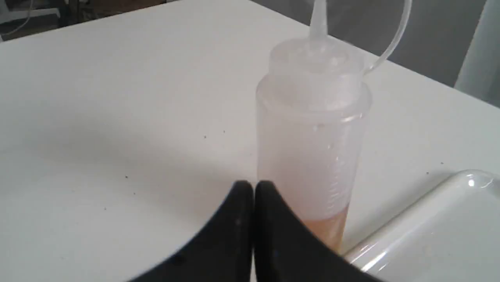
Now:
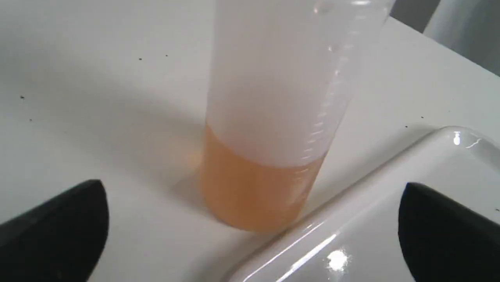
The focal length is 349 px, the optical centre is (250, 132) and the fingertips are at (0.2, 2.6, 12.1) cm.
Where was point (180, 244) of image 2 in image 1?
out of view
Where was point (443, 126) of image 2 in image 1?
[459, 170]
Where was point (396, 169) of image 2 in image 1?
[417, 211]
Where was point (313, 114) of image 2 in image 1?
[327, 184]
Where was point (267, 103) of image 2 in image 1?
[296, 179]
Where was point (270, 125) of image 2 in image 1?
[300, 193]
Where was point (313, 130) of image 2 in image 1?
[330, 194]
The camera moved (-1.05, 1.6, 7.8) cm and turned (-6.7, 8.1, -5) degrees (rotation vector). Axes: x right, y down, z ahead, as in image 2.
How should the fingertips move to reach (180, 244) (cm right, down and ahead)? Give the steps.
Match in image 1: out of view, so can't triangulate
Depth by eye ≈ 19.3 cm
Right of the camera = (x - centre x) · depth / focal length = (180 - 250) · 19.3 / 349 = -3.9 cm
Down from the camera = (y - centre y) · depth / focal length = (244 - 132) · 19.3 / 349 = 6.2 cm
From the fingertips = (right, down, depth) - fingertips = (-3.9, 6.2, 19.3) - (0.2, 2.6, 12.1) = (-4.1, 3.6, 7.2) cm
If I closed now, would that point be between the fingertips? no
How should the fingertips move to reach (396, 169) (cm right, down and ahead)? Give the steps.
Match in image 1: (417, 211)
Lens distortion: small
Without the rotation = (417, 211) rotated by (6.7, -8.1, 5) degrees = (352, 177)
Parallax in x = 352 - 396 = -44 px
Pixels from centre = 352 - 250 = 102 px
Depth = (focal length · move right - pixels from centre · move ahead) / parallax = (349 · (-1.05) - 102 · 7.8) / (-44) = (-366.45 - 795.6) / (-44) = -1162.05 / (-44) = 26.4 cm
Right of the camera = (x - centre x) · depth / focal length = (396 - 250) · 26.4 / 349 = 11.0 cm
Down from the camera = (y - centre y) · depth / focal length = (169 - 132) · 26.4 / 349 = 2.8 cm
From the fingertips = (right, down, depth) - fingertips = (11.0, 2.8, 26.4) - (0.2, 2.6, 12.1) = (10.8, 0.2, 14.3) cm
If I closed now, would that point be between the fingertips? no
